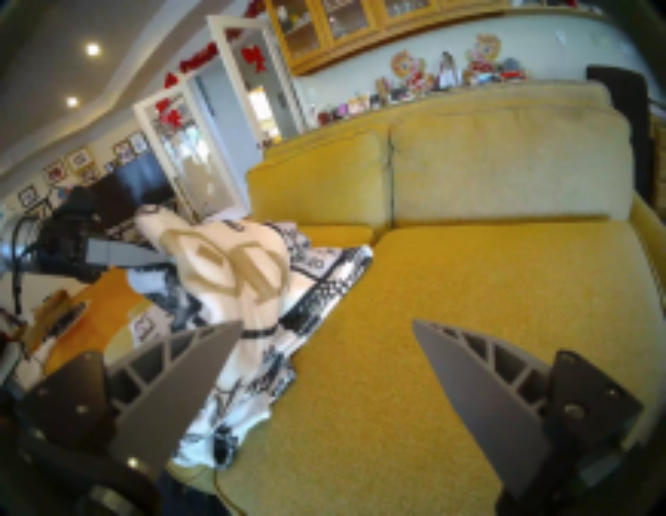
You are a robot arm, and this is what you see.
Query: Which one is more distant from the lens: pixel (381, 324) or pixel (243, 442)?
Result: pixel (381, 324)
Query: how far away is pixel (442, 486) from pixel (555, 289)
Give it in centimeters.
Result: 29.9
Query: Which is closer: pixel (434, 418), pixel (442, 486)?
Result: pixel (442, 486)
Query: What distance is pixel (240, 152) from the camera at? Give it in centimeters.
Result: 333.9
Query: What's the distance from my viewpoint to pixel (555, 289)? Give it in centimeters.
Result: 31.1
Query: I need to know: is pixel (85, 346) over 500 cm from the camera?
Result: no
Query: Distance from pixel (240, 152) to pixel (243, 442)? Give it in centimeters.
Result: 363.2
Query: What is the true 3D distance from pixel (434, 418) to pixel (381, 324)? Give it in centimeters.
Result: 15.2
